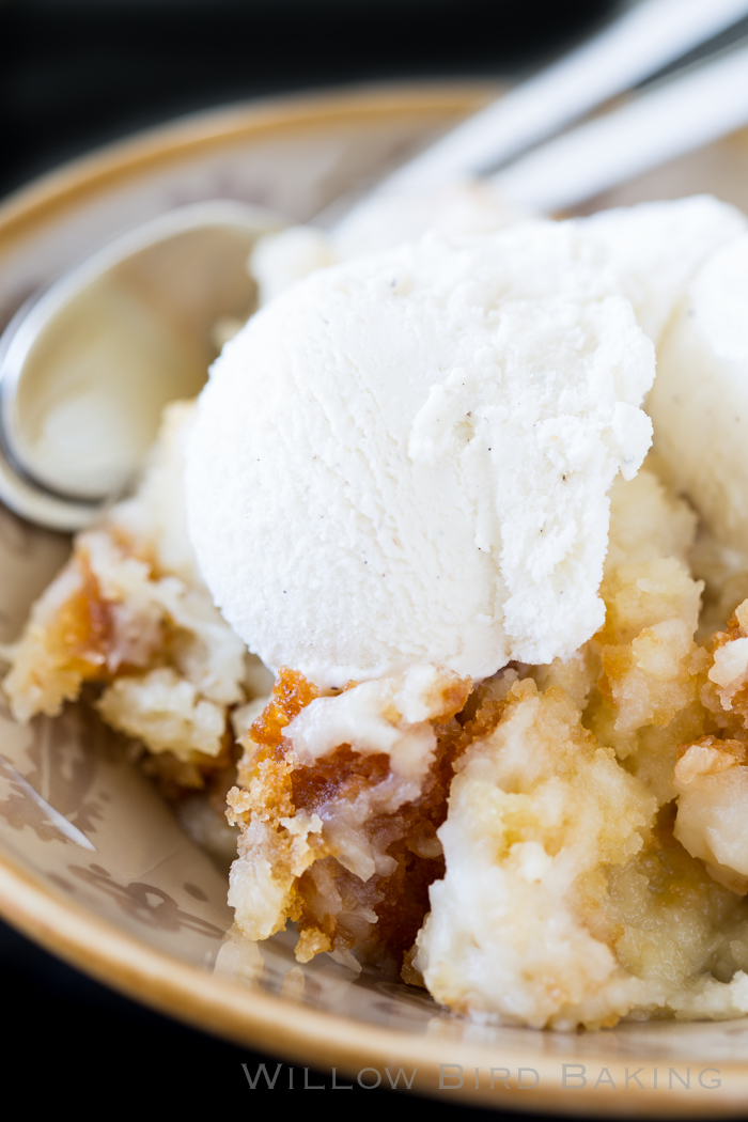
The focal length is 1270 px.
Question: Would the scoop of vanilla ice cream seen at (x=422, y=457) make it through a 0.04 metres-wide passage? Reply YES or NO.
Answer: NO.

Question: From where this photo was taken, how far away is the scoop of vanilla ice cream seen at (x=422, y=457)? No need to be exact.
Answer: Approximately 0.13 metres.

